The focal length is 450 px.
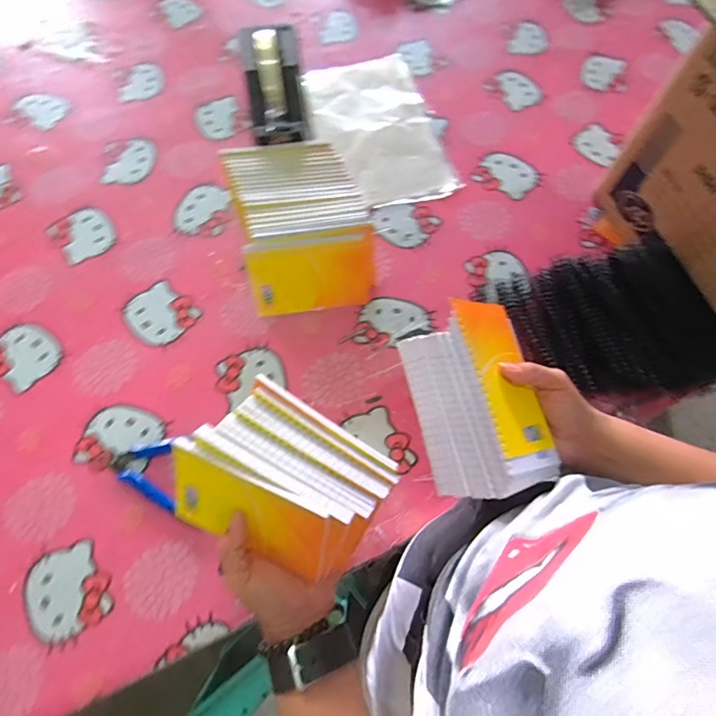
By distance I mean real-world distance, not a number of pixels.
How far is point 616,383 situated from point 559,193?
0.904 ft

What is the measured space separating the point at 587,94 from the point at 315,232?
50.2 centimetres

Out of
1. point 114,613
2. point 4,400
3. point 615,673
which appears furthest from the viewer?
point 4,400

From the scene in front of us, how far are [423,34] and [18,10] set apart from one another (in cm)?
64.7

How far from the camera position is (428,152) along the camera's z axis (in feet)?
2.036

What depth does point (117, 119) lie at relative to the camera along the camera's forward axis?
25.24 inches

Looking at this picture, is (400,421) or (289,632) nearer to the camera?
(289,632)

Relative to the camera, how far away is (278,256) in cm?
48.8

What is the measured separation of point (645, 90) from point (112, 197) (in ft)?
2.524

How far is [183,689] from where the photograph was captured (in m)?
1.192

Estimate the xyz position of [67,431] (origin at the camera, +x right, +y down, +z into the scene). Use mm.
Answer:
(-309, 77, 489)

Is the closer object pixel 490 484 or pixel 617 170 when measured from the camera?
pixel 490 484

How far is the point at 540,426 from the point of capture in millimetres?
372

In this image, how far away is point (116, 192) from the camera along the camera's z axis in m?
0.597

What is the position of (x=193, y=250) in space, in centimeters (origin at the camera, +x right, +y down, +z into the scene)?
(-20.6, -13.5, 56.5)

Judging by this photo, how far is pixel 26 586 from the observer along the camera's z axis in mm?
441

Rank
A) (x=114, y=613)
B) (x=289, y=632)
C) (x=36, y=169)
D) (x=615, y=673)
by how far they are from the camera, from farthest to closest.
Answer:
(x=36, y=169), (x=114, y=613), (x=289, y=632), (x=615, y=673)

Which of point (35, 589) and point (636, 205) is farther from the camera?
point (636, 205)

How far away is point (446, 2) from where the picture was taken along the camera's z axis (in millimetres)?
747

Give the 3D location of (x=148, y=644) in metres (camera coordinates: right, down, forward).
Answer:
(-0.190, 0.260, 0.423)

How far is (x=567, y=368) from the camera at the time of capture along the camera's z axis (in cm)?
49.8

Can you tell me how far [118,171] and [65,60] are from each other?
0.243 metres

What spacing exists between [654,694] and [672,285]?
440 millimetres
